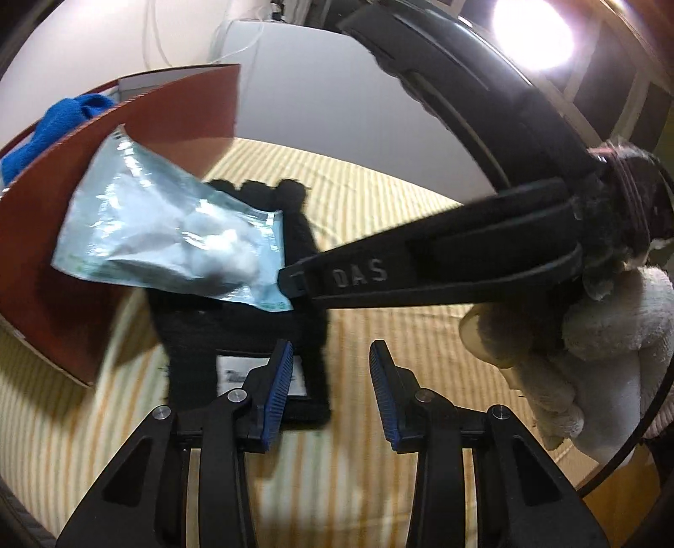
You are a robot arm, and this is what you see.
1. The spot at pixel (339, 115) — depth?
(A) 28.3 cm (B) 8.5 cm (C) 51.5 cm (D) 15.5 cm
(C)
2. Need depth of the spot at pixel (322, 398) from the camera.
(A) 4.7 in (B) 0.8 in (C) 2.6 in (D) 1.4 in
(A)
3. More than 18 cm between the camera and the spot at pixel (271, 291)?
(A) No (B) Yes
(A)
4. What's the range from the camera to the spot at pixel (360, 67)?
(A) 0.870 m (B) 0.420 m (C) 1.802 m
(B)
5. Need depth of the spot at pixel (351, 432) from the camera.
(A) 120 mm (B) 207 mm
(A)
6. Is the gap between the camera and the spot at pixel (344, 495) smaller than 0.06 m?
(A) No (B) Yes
(A)
